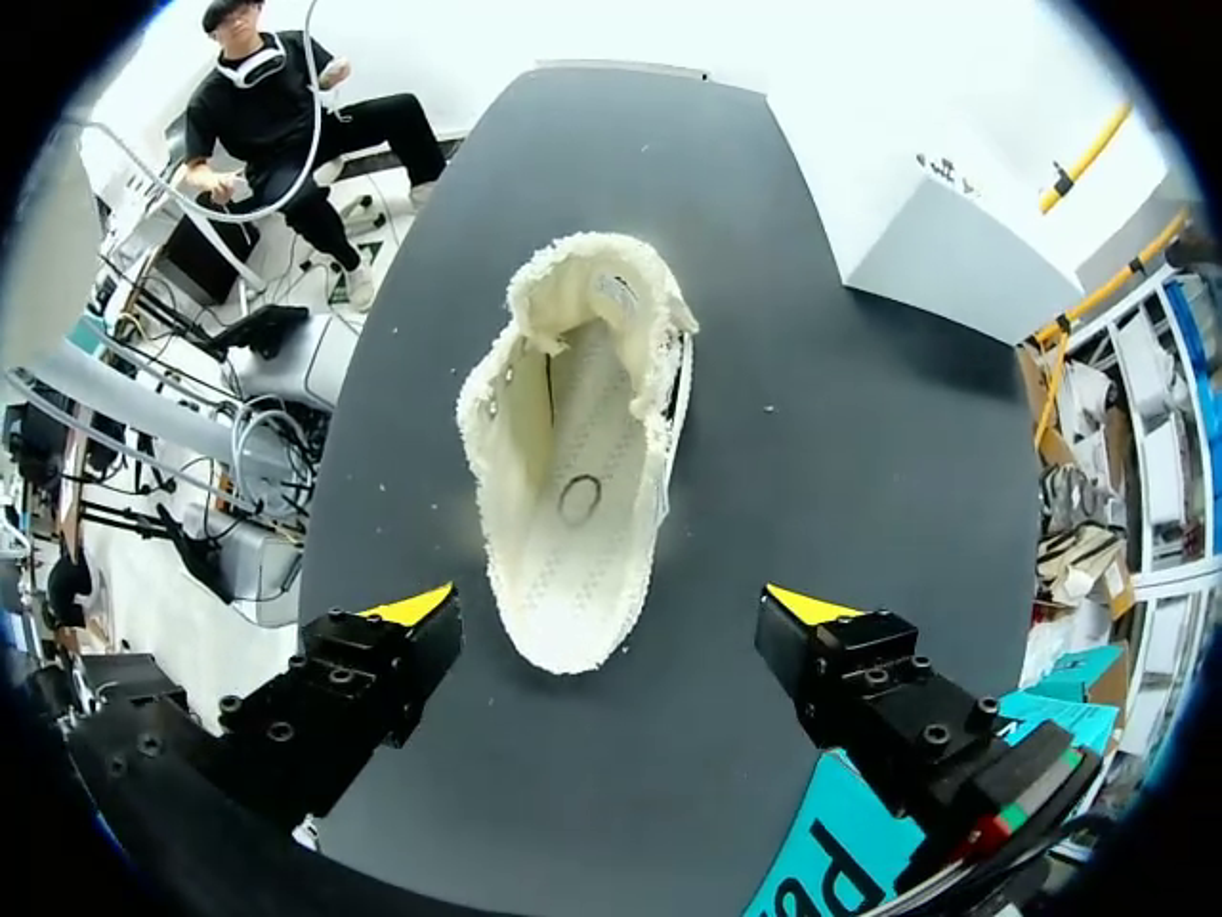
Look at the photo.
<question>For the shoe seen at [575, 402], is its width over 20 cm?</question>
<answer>no</answer>
